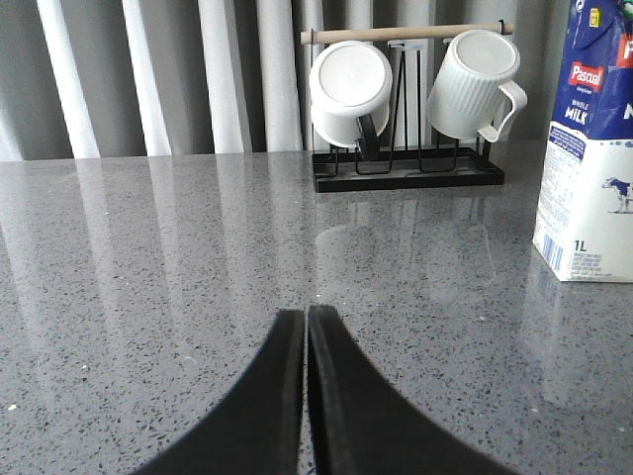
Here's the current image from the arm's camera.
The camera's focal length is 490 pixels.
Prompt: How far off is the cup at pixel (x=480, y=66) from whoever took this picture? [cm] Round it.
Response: The camera is 51 cm from the cup at pixel (x=480, y=66).

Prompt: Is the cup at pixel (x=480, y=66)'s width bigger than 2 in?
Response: yep

